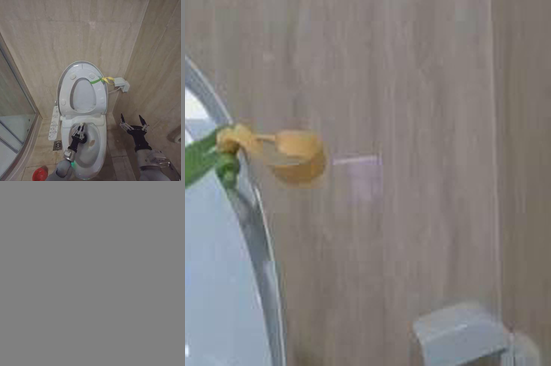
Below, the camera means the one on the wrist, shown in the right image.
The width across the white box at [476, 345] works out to 0.080 metres.
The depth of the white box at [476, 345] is 0.659 metres.
